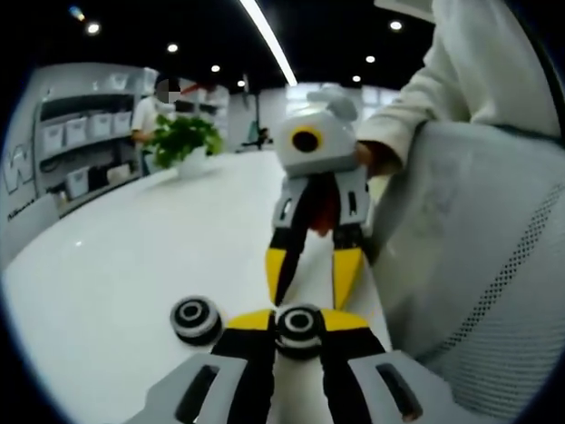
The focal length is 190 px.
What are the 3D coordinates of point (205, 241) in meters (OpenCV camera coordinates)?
(-0.115, 0.042, 0.269)

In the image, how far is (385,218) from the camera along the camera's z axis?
238 millimetres

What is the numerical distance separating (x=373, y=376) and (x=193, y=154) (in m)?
0.856

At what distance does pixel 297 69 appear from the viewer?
3.919m

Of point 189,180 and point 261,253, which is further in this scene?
point 189,180

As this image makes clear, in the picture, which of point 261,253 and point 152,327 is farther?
point 261,253

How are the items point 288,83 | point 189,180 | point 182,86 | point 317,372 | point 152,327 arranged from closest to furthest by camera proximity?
point 317,372 < point 152,327 < point 189,180 < point 182,86 < point 288,83

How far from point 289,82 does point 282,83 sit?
25.7 cm

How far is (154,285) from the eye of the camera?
174 millimetres

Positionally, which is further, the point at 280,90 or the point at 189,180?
the point at 280,90

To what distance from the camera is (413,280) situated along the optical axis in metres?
0.158

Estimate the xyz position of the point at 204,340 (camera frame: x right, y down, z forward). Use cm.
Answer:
(-5.9, 9.3, 11.1)

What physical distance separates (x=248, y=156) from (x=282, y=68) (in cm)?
328.3

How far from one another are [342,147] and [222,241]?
0.201m

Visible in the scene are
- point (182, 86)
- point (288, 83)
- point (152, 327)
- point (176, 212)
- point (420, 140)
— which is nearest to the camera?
point (152, 327)

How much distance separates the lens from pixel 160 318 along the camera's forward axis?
0.133 m

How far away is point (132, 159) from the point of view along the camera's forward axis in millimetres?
2170

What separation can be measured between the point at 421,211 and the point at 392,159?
0.280 feet

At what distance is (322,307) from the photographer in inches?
5.98

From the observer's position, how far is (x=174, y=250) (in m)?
0.245

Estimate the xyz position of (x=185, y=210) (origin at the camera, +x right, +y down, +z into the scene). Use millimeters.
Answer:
(-221, -6, 400)

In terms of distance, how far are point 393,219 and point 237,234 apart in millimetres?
223

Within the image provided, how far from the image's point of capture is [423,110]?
0.656 feet
